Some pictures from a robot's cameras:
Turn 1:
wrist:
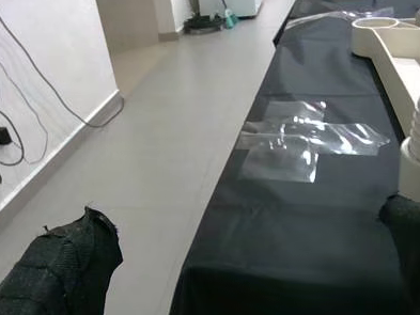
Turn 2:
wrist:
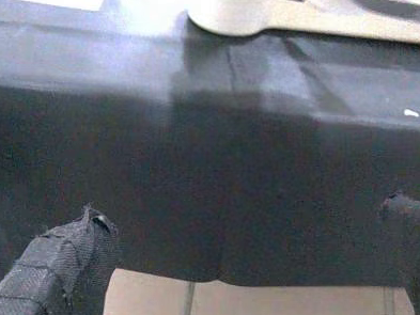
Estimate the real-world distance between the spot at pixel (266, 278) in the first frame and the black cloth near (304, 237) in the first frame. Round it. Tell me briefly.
~4 centimeters

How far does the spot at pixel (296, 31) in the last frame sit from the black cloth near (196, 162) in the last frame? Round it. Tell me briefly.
Close to 14 centimeters.

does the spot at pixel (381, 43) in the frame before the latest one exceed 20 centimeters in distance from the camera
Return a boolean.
True

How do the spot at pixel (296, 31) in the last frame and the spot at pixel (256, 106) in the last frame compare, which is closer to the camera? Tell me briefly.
That would be the spot at pixel (256, 106) in the last frame.

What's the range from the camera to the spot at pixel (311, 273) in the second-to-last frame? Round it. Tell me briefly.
Around 22 centimeters.

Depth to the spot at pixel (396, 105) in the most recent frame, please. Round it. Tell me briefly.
The spot at pixel (396, 105) in the most recent frame sits about 25 centimeters away.

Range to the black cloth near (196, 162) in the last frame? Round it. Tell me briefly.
23 centimeters from the camera.

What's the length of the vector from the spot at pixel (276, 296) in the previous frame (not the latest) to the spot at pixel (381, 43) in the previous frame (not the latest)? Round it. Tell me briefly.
It comes to 35 centimeters.

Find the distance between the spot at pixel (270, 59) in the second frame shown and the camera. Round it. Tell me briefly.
Looks like 27 centimeters.

